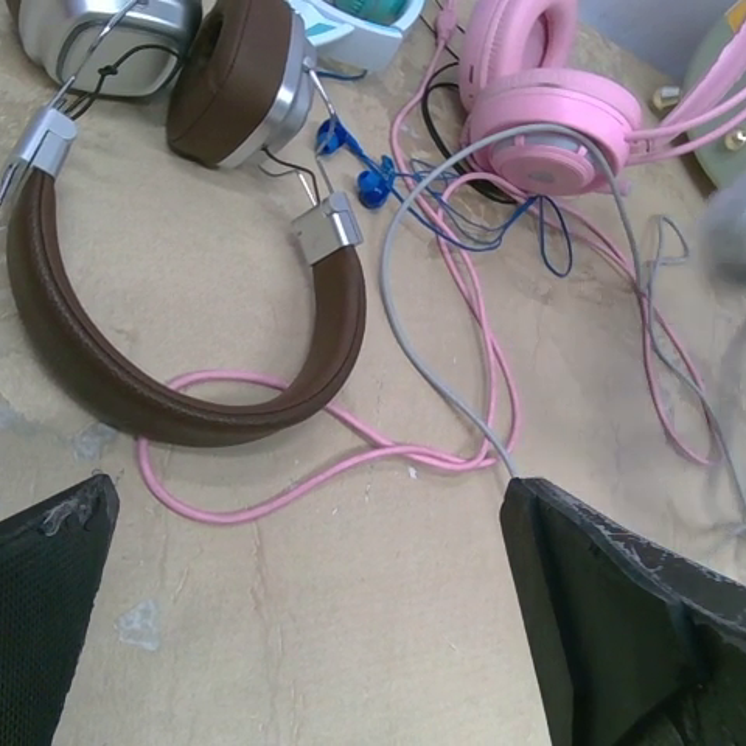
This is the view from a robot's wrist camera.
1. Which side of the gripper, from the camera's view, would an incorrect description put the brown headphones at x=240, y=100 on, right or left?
Right
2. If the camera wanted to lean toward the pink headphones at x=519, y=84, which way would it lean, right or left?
Right
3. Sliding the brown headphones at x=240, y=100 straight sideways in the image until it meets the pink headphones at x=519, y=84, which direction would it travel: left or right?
Right
